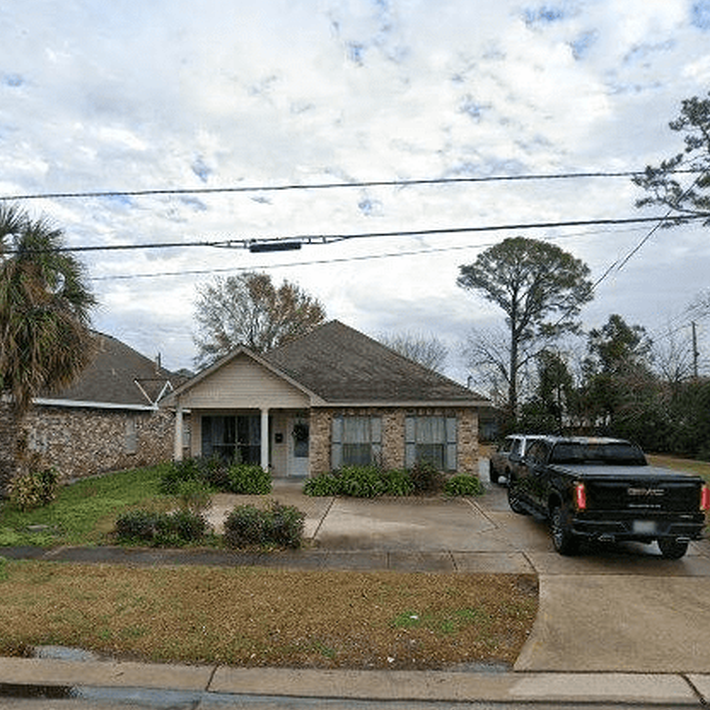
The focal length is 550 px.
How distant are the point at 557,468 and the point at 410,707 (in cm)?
554

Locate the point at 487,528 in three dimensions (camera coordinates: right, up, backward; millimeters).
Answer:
(2561, -3409, -10426)

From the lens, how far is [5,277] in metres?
10.3

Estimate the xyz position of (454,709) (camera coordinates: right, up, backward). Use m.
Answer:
(0.75, -2.66, -3.84)

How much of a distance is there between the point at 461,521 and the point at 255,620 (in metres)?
6.74

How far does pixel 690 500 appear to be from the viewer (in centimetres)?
742

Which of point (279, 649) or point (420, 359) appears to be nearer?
point (279, 649)

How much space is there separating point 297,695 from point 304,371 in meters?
14.5

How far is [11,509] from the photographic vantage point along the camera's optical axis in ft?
38.9

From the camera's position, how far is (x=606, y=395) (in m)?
35.9

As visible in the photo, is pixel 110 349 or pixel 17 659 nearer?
pixel 17 659

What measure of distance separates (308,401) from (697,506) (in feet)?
36.3

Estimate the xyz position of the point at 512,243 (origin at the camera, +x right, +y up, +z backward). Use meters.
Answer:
(10.56, 7.19, -38.62)

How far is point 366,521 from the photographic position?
11034mm

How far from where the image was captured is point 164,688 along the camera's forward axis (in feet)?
13.3

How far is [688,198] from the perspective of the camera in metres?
25.8

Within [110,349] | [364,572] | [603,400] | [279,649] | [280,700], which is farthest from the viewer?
[603,400]

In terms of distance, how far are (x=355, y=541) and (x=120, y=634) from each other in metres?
4.70

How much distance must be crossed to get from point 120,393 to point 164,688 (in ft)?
60.7

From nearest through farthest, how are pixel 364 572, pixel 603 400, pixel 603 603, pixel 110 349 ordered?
pixel 603 603 → pixel 364 572 → pixel 110 349 → pixel 603 400

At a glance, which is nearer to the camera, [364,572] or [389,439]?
[364,572]

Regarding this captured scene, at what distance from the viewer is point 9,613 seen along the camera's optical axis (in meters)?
5.44

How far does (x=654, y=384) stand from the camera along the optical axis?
34506mm
